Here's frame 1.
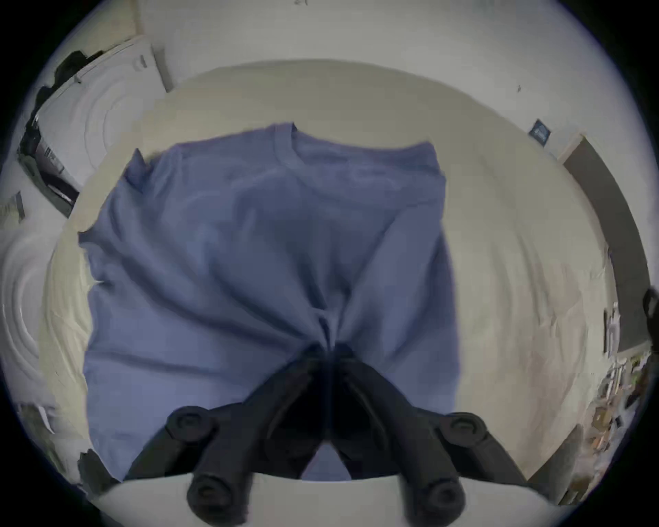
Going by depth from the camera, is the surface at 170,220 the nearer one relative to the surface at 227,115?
Yes.

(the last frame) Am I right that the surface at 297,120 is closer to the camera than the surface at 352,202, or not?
No.

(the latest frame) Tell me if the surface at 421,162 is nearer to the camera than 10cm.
No.

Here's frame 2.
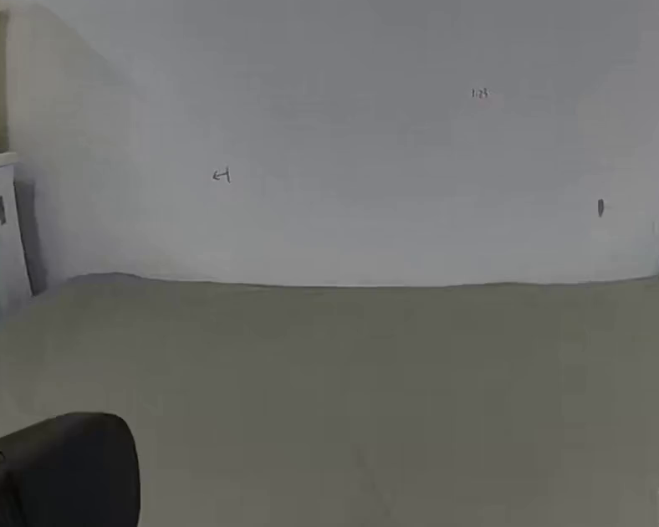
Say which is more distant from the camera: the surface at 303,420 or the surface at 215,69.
surface at 215,69

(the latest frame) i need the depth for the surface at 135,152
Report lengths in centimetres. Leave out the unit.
119.9

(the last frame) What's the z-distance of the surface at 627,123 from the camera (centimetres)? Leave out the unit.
102.0

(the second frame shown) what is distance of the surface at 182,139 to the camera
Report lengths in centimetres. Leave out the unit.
117.2

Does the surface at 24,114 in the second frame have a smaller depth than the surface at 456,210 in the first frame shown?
No.

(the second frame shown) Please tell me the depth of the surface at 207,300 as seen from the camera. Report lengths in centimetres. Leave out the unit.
109.1

